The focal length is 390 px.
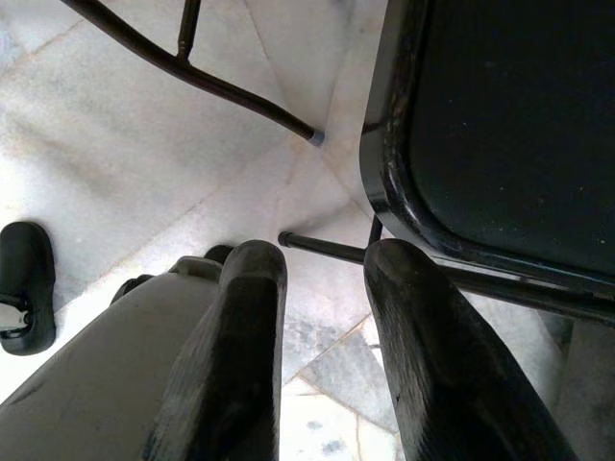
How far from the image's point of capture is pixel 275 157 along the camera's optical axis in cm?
60.5

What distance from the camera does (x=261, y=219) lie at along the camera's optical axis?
59.8 centimetres

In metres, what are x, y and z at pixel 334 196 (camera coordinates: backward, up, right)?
(-0.614, 0.047, 0.044)

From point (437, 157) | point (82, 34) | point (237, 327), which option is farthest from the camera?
point (82, 34)

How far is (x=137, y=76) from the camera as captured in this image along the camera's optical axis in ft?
1.89

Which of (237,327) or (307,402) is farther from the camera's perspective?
(307,402)

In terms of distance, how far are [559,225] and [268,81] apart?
482 millimetres

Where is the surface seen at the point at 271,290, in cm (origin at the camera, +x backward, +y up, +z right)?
(-7.5, -1.2, -0.7)

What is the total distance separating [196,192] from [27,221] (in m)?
0.25

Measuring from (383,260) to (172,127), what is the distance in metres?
0.57

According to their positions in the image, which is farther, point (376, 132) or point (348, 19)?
point (348, 19)

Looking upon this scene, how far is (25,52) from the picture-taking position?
0.56 meters

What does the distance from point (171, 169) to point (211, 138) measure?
0.08 m

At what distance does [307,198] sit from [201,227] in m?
0.17

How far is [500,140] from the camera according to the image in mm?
218

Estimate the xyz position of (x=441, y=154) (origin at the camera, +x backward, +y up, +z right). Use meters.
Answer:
(-0.218, 0.040, 0.075)

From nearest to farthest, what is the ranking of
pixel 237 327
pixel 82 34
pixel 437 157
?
pixel 237 327
pixel 437 157
pixel 82 34

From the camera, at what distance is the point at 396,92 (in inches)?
8.71

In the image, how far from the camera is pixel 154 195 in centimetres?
58.7

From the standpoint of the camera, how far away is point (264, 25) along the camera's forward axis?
1.942 feet

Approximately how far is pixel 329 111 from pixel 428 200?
42.4 centimetres

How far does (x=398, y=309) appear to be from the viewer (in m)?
0.07

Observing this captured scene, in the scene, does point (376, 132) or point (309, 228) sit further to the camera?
point (309, 228)
